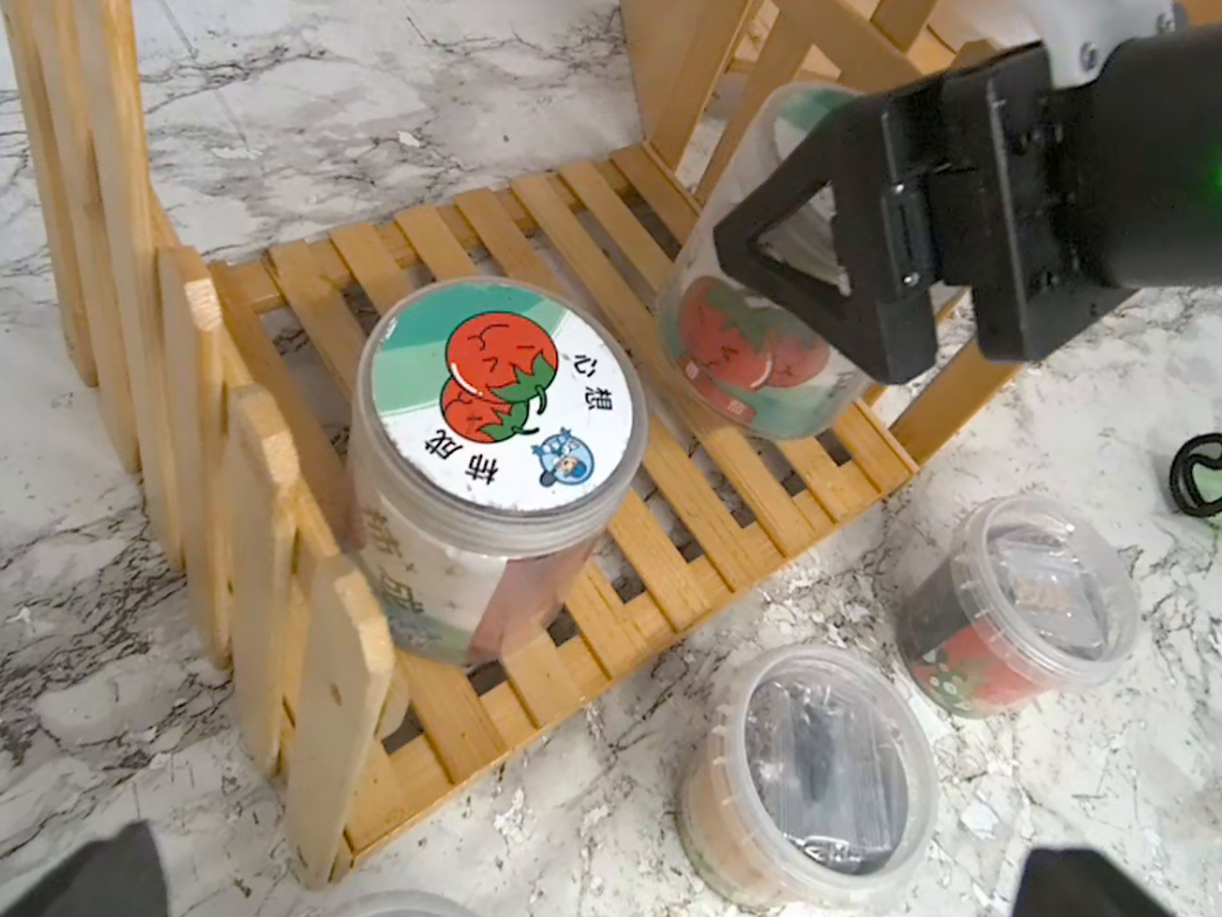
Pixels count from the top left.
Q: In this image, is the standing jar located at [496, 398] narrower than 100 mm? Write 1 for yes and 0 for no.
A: 1
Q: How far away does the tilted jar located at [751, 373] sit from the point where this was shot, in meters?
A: 0.311 m
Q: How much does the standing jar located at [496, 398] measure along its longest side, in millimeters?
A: 111 mm
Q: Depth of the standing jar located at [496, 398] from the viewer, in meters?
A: 0.256 m
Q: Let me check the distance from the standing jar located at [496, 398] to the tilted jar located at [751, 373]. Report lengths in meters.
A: 0.098 m
